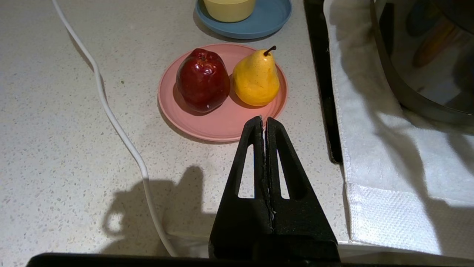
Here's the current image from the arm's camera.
Operator: Width of the red apple please. (in centimeters) Leave out the unit.
Robot: 7.7
Operator: How much is the width of the yellow pear in centimeters? Leave out the unit.
Robot: 6.5
Operator: I need the actual distance from the red apple to the yellow pear, not the on-screen one. (in centimeters) Leave out the unit.
Robot: 7.3
Operator: Which has the larger depth value, the red apple or the flat pink plate?
Robot: flat pink plate
Operator: Along the viewing direction, how far away is the yellow pear in centimeters? Leave out the unit.
Robot: 33.1
